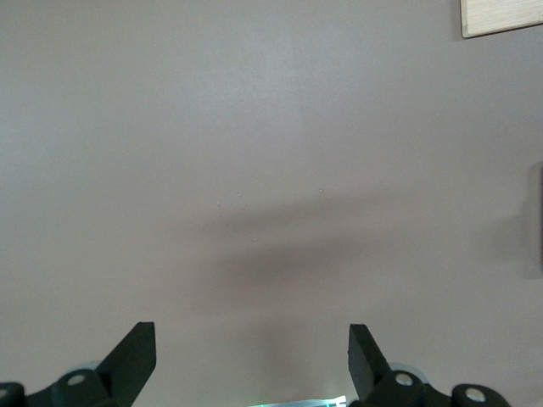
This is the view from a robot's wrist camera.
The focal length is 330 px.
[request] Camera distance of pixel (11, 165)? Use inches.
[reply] It's 21.5 in away.
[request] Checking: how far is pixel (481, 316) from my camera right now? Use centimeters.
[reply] 58.6 cm or so.
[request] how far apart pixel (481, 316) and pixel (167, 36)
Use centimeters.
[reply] The distance is about 70.9 cm.
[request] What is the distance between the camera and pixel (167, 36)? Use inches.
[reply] Pixel (167, 36) sits about 19.5 in away.
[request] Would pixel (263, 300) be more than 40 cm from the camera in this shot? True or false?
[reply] True
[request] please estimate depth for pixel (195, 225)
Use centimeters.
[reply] It's about 56.2 cm away.
